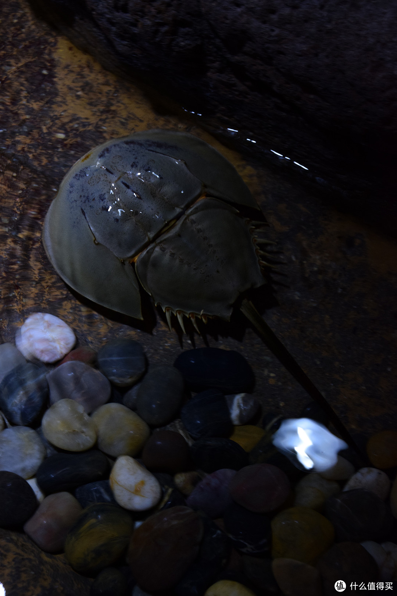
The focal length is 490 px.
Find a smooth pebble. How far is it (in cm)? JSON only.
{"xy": [98, 538], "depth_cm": 44.4}
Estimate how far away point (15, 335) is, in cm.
53.7
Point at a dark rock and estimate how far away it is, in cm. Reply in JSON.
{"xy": [215, 370], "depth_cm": 51.0}
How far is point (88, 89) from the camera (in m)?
0.616
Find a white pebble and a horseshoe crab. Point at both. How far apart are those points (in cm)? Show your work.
White pebble: pixel (45, 338), depth ≈ 53.2 cm
Horseshoe crab: pixel (164, 235), depth ≈ 49.9 cm
Offset across the image ≈ 17.1 cm
Depth offset = 53.2 − 49.9 = 3.3 cm
Straight-line distance = √(offset across the image² + depth offset²) = √(17.1² + 3.3²) = 17.4 cm
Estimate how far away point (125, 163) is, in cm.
50.6
